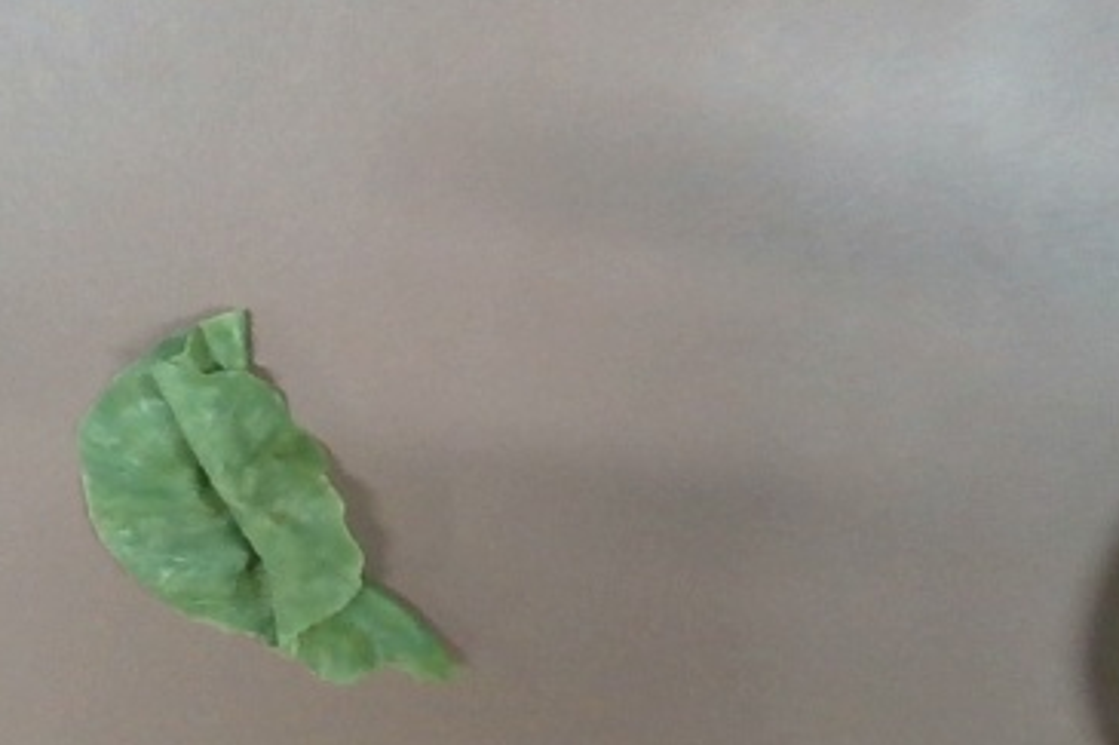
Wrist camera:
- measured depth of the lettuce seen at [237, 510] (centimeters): 39.4
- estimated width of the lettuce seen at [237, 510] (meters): 0.071
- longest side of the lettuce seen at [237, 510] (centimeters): 12.9
